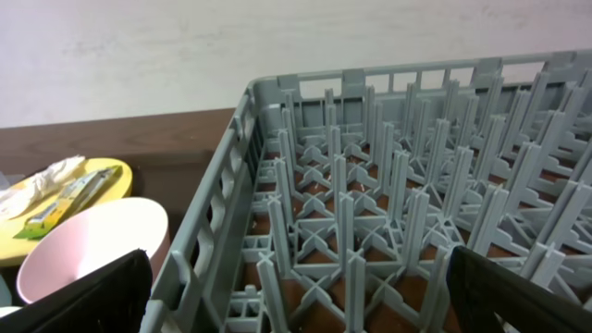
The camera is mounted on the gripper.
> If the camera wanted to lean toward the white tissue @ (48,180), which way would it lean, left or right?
left
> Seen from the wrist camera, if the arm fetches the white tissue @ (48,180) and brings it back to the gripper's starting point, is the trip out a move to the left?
yes
